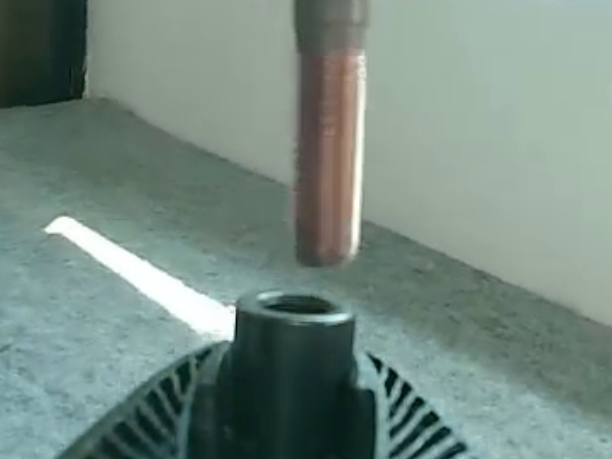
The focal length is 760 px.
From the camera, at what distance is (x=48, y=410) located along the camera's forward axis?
1.114 feet

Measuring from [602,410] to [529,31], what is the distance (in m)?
0.23

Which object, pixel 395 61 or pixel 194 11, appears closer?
pixel 395 61

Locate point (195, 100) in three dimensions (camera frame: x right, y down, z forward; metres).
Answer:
(-0.098, -0.115, 0.683)

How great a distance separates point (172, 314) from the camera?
42.5cm

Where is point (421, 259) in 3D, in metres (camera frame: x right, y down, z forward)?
(0.081, 0.021, 0.533)

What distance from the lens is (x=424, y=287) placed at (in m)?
0.50

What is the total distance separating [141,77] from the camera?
723 millimetres

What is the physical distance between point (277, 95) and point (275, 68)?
22mm

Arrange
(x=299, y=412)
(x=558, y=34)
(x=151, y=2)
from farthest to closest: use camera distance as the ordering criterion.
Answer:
(x=151, y=2) → (x=558, y=34) → (x=299, y=412)

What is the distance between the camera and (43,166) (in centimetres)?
60.0

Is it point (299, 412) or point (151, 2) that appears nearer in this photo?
point (299, 412)

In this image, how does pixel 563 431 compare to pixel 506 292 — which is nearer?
pixel 563 431

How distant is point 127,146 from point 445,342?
35.6 centimetres

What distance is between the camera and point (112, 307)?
0.42m

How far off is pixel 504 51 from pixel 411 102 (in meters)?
0.08

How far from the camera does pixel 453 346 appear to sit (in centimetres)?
43.4

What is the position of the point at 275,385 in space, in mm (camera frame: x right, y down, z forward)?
(-5, 24, 116)

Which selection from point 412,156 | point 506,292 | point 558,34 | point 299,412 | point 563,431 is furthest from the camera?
point 412,156

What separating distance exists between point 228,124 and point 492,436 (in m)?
0.39

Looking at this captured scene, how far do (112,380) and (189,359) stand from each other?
0.848ft

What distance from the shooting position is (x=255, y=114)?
641 mm

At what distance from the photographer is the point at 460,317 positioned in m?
0.47
